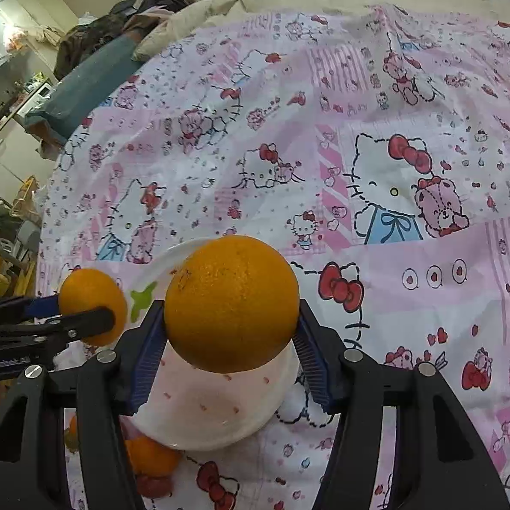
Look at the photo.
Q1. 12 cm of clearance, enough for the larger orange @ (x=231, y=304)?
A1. yes

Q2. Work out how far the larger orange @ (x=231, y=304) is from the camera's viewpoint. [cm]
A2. It's 9.5 cm away.

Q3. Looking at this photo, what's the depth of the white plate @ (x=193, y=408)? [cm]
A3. 19.7 cm from the camera.

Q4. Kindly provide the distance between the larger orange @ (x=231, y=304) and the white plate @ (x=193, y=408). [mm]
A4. Best guess: 166 mm.

